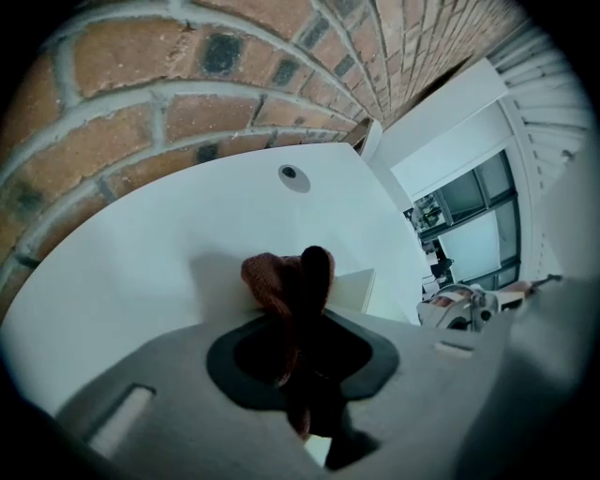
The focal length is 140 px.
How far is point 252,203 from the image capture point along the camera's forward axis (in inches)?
6.26

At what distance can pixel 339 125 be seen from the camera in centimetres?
37.9

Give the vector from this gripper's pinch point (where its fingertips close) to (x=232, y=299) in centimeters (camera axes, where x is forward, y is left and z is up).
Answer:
(0.2, 6.6, -0.2)

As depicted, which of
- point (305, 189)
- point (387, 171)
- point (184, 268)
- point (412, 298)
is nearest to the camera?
point (184, 268)

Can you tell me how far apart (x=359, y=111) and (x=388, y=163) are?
69.4 centimetres

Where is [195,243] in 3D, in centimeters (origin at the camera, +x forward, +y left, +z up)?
(11.0, 9.3, -0.5)

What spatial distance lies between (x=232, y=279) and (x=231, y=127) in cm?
17.9

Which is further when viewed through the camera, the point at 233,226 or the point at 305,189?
the point at 305,189

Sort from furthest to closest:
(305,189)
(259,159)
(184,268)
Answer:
(305,189) > (259,159) > (184,268)

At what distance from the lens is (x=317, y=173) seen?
264mm

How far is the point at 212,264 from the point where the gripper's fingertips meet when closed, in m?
0.09

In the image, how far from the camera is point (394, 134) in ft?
2.41

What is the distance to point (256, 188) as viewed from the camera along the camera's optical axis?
170 mm

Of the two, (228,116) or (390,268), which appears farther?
(390,268)

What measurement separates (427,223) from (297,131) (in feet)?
11.02

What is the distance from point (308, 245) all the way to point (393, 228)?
0.39m

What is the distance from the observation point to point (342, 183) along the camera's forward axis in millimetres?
314

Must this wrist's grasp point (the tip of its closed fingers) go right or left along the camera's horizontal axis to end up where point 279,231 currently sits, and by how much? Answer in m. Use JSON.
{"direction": "left", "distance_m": 0.031}

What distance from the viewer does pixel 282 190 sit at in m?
0.19

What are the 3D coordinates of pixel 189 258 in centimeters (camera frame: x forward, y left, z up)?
(10.3, 9.4, -1.8)

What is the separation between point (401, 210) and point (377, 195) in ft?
2.82

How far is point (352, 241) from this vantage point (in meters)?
0.25

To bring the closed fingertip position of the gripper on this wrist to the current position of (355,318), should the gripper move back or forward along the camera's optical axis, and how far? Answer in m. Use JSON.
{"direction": "back", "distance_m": 0.036}

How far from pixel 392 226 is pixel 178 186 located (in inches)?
21.24

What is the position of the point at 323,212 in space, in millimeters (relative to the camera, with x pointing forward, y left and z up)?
(229, -41, 41)

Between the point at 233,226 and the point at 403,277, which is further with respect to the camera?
the point at 403,277

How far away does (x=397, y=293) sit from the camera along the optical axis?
11.54 inches
